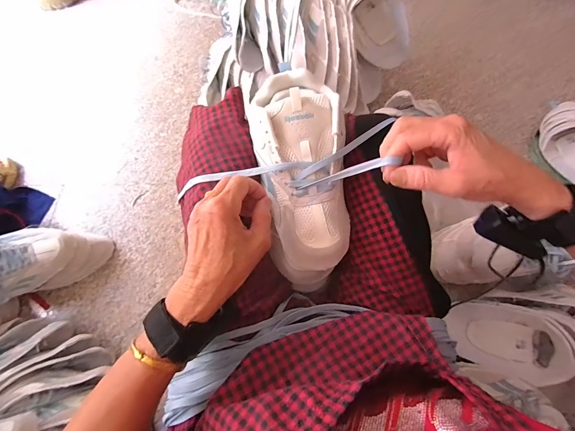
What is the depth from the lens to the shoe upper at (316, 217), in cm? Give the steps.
Edges: (280, 72), (319, 289)
Actual size across the view ≈ 27.8 cm
Apparent size = sqrt((319 - 280)^2 + (289 - 72)^2) = 220 px
Focal length ≈ 290 px
Depth = focal length * actual size / apparent size = 290 * 27.8 / 220 = 36.6 cm
